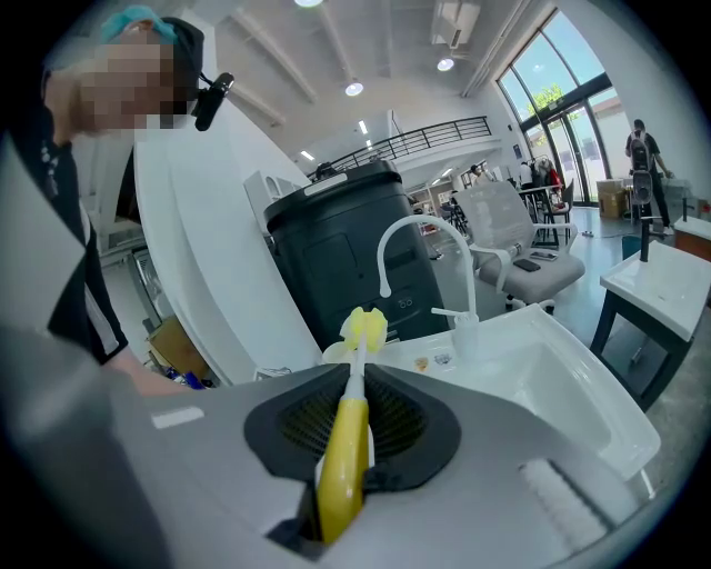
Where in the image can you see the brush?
(344,451)

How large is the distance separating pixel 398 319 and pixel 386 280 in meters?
0.256

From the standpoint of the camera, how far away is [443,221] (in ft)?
0.924

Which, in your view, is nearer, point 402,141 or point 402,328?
point 402,328

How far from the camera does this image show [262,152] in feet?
5.781

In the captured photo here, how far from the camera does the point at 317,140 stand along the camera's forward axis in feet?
14.129

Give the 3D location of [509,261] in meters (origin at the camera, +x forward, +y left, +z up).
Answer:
(0.551, -0.624, 0.085)

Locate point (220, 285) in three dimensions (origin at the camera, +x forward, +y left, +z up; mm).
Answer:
(313, 307, -6)

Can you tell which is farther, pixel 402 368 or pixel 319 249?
pixel 319 249

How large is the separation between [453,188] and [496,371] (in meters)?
6.530

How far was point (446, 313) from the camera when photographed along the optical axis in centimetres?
33.0

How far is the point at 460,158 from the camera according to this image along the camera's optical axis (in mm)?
4202

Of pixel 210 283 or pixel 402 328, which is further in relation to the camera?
pixel 402 328

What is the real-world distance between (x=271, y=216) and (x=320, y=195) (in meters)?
0.163

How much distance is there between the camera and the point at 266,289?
444mm

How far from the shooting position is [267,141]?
1938 millimetres

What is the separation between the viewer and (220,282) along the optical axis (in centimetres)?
31.4

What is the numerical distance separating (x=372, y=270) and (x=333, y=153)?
6.076 metres
